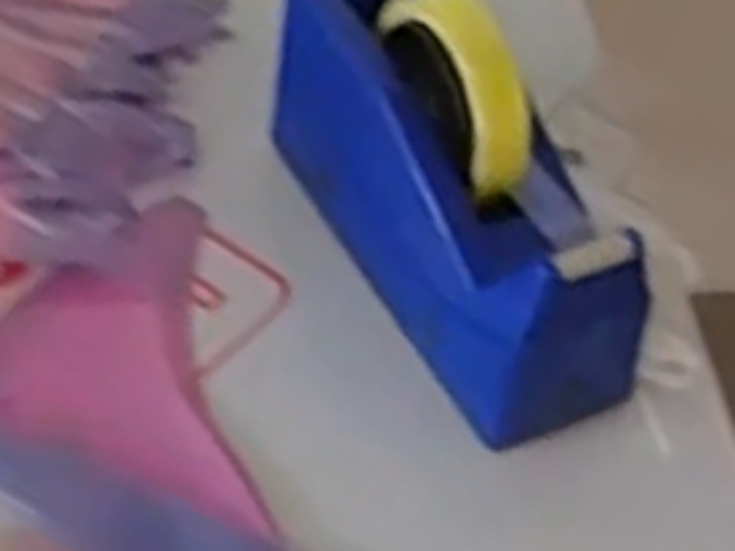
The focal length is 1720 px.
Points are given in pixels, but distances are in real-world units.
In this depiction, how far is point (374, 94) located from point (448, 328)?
4.04 inches

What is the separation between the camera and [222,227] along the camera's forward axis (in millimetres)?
766

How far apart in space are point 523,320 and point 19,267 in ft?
0.73

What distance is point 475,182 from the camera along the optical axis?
0.69 meters

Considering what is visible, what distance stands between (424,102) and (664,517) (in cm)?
19.3

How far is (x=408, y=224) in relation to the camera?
69.9cm

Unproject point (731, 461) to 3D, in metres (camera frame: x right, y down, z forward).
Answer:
(0.147, 0.075, 0.693)

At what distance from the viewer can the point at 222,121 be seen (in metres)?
0.81

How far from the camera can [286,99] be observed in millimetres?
766

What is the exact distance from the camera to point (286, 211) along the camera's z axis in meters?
0.78

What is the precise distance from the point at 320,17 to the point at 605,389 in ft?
0.65

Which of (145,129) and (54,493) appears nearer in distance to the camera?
(54,493)

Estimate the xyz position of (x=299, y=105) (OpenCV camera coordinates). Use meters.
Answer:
(-0.030, -0.075, 0.762)

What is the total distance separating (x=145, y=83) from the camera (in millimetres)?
806

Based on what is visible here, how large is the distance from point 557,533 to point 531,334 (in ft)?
0.27

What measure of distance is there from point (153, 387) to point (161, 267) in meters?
0.07

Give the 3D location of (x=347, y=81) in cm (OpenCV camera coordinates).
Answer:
(-0.8, -8.1, 72.3)

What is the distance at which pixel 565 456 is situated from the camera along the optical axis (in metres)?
0.69

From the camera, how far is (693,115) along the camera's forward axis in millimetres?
1349
